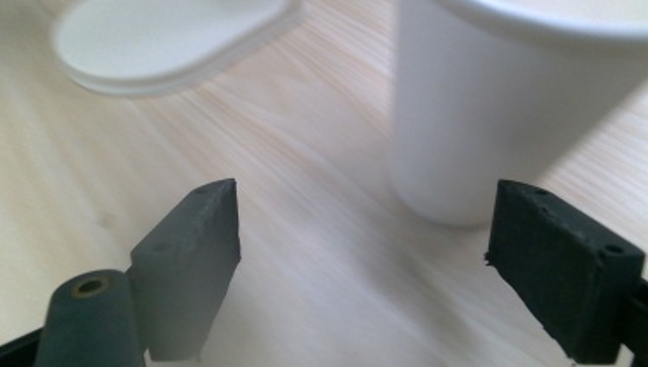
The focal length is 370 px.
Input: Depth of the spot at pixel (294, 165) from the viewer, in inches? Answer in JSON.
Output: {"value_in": 6.3}
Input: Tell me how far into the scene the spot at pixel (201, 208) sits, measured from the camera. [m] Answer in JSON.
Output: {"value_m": 0.082}
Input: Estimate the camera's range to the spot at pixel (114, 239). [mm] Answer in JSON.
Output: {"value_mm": 145}
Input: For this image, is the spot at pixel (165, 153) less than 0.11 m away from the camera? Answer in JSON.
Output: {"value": false}
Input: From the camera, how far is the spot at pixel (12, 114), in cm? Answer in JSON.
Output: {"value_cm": 18.3}
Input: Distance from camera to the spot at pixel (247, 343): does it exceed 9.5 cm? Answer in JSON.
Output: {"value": true}
